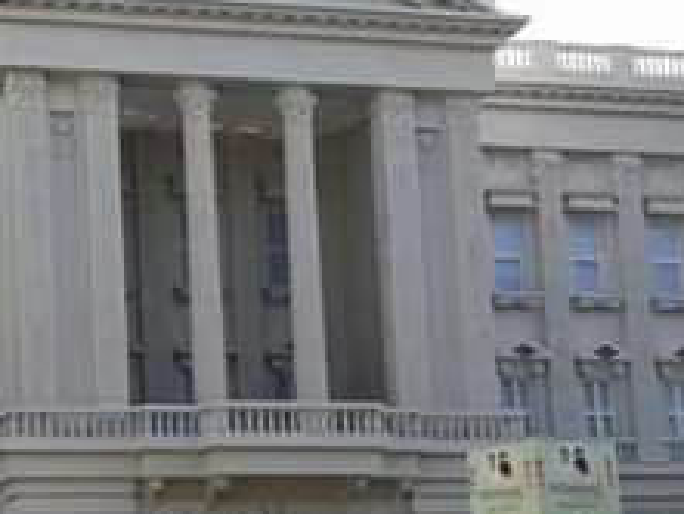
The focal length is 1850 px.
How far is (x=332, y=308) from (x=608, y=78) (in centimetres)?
847

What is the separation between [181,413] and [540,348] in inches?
417

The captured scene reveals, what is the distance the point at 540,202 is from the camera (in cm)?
4043

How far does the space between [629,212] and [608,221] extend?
491mm

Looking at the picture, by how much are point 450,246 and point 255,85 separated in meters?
4.78

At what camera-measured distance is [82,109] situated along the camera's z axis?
32769mm

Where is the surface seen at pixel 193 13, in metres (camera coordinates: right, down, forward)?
(-2.69, -4.42, 33.59)

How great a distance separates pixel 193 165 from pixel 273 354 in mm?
5480

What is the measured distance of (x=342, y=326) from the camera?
3768cm

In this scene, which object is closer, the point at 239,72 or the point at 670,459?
the point at 239,72

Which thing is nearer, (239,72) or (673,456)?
(239,72)

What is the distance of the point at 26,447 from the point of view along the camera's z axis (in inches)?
1199

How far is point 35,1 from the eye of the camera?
1266 inches

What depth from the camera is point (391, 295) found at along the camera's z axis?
34.3m

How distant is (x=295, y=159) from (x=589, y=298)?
30.8 ft

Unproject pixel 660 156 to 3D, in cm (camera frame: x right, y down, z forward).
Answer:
(688, -219, 4189)

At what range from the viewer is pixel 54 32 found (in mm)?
32540

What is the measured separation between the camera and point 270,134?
37.4 metres

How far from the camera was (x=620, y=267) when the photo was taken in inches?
1624

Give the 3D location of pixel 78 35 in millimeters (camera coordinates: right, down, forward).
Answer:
(-4680, -3966, 32788)
